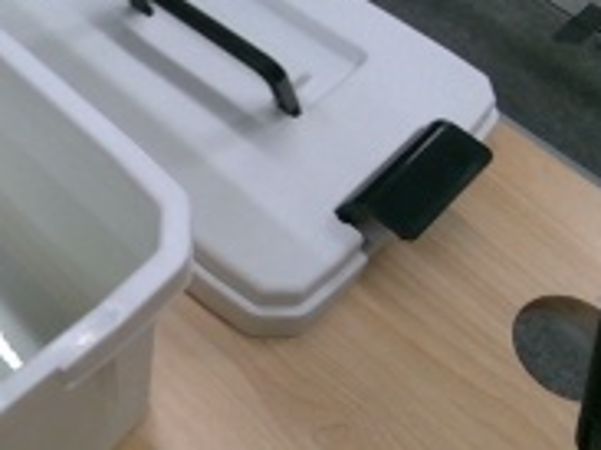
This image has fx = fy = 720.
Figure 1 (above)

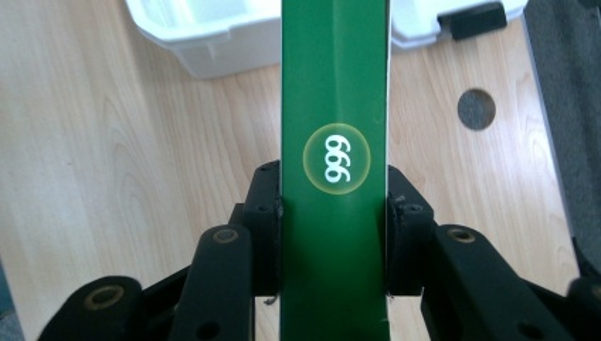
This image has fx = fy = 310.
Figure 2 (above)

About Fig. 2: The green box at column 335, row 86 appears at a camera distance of 83 mm.
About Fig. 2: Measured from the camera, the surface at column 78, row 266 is 293 mm away.
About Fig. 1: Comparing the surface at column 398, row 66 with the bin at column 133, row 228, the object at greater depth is the surface at column 398, row 66.
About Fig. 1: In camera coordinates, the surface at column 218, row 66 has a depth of 341 mm.
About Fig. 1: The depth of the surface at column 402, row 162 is 314 mm.
